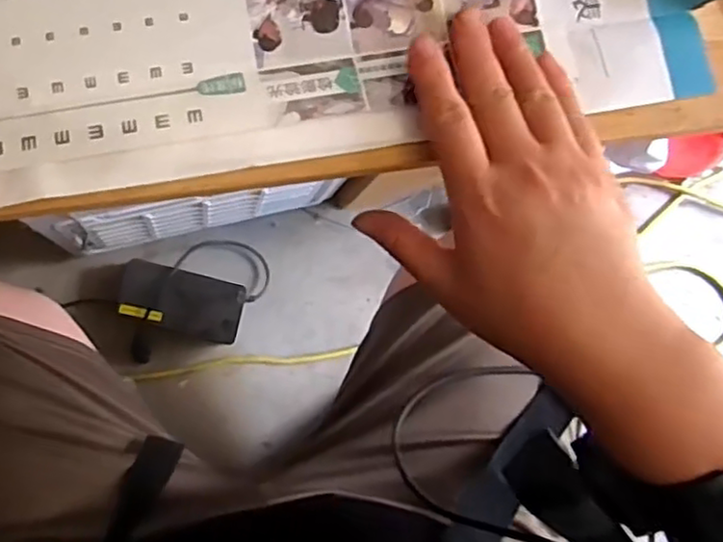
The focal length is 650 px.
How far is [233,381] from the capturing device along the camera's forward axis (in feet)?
3.084

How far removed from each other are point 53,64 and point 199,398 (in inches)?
28.33

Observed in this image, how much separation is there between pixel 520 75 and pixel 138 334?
0.714 m

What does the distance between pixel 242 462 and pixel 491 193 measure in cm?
74.3

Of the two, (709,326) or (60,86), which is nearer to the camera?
(60,86)

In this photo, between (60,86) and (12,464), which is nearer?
(60,86)

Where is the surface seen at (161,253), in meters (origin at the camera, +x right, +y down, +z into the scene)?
(-0.297, -0.025, 0.930)

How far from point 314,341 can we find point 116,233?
341 mm

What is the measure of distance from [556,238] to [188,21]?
185 mm

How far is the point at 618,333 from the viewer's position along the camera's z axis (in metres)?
0.283

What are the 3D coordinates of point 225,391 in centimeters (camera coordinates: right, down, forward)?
(-19.8, 17.0, 93.7)

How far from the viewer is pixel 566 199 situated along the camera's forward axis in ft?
0.927

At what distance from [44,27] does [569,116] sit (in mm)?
240

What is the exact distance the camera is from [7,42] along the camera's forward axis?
0.860 ft

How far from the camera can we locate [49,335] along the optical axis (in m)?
0.539

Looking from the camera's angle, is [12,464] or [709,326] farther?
[709,326]

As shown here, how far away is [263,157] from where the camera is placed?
0.288m

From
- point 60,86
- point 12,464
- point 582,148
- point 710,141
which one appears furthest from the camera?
point 710,141

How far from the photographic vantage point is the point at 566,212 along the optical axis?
0.282 meters

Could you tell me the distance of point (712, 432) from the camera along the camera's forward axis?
28.7 cm

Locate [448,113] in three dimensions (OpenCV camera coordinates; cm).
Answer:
(3.6, -6.9, 28.6)

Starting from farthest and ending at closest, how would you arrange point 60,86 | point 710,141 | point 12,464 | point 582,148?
1. point 710,141
2. point 12,464
3. point 582,148
4. point 60,86

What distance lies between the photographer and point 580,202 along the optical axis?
284 mm
